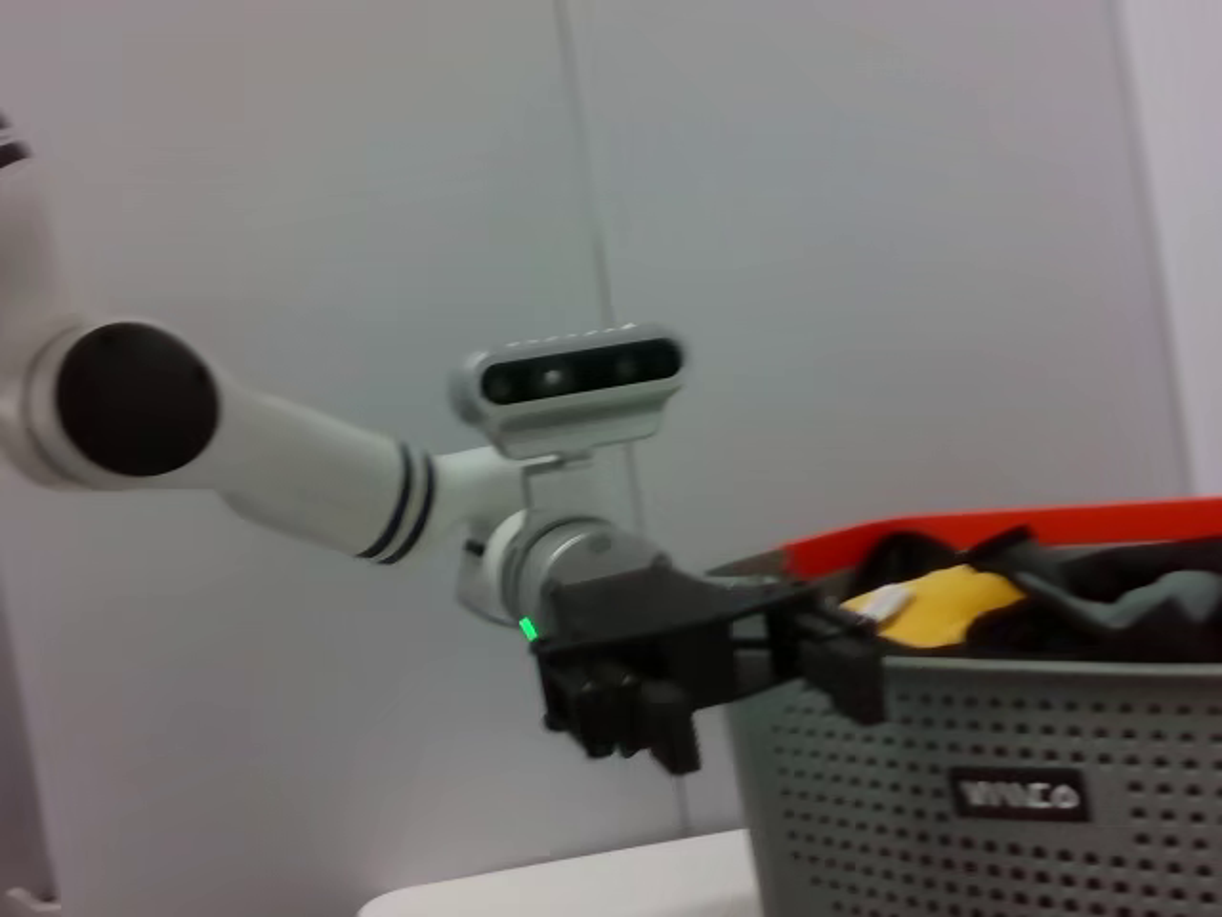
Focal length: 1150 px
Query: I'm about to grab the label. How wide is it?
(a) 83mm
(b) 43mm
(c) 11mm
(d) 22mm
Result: (d)
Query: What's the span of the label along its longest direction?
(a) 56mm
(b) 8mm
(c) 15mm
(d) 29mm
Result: (a)
